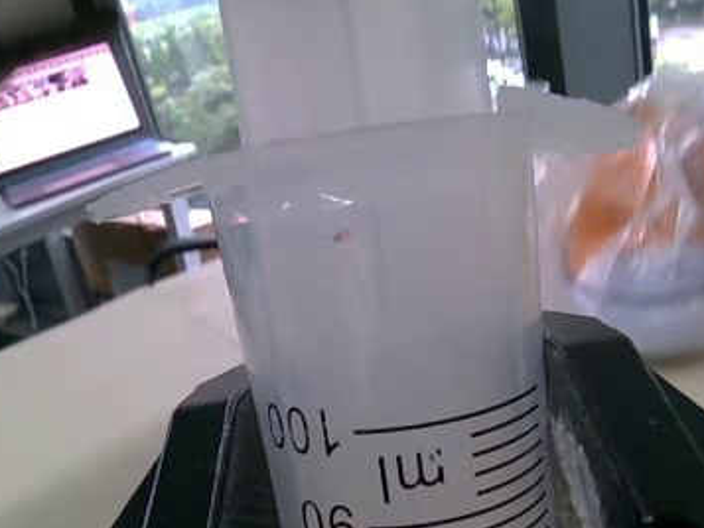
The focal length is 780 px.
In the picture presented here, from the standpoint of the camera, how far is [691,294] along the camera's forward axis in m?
0.333

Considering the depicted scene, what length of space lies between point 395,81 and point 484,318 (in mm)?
24

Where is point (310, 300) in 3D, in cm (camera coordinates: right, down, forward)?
(-0.4, 0.4, 7.5)

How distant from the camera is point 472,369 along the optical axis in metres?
0.076

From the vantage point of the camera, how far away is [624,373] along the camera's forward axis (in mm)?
76

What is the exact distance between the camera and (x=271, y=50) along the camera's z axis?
0.077 metres

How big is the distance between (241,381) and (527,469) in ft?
0.106

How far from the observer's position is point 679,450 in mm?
66

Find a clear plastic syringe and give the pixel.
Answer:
(393, 462)

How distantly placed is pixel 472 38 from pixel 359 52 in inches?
0.47

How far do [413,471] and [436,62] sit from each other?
0.040 metres

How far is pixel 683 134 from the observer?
0.362m

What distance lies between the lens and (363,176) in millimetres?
73

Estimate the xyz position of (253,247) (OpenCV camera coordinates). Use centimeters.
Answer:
(-1.0, -0.2, 7.7)

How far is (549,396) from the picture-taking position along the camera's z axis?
0.276 ft

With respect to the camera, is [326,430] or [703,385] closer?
[326,430]

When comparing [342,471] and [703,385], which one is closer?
[342,471]
